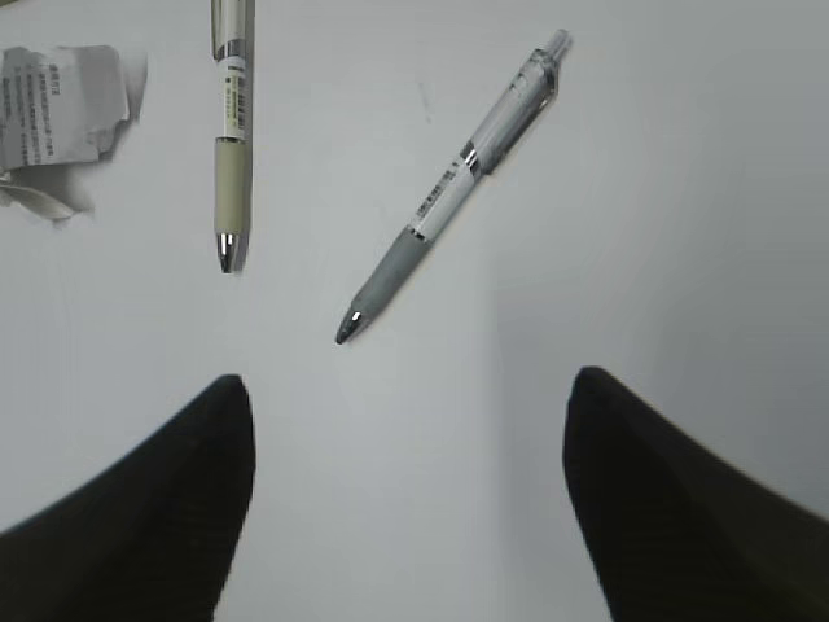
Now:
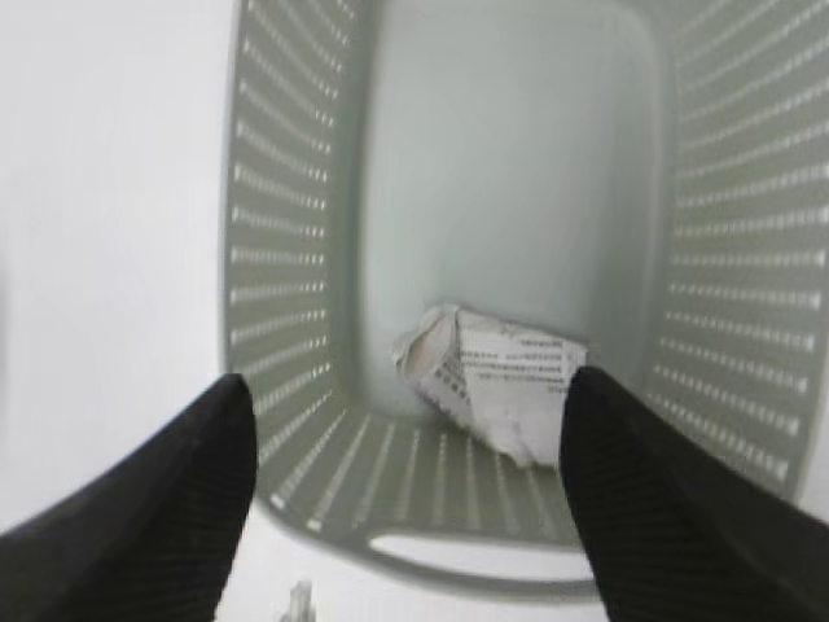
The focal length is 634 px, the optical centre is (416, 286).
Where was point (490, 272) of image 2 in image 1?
out of view
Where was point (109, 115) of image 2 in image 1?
out of view
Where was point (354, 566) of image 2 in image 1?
out of view
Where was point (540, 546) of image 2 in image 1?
out of view
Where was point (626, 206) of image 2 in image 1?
out of view
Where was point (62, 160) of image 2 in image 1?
out of view
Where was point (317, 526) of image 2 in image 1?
out of view
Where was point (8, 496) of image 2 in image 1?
out of view
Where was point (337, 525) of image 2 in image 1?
out of view
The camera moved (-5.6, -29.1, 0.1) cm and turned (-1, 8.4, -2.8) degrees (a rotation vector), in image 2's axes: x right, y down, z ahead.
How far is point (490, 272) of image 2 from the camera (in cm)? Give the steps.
Match in image 1: out of view, so can't triangulate
Estimated depth: about 24.6 cm
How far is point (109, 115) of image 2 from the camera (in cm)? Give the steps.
Match in image 1: out of view, so can't triangulate
Estimated depth: about 24.3 cm
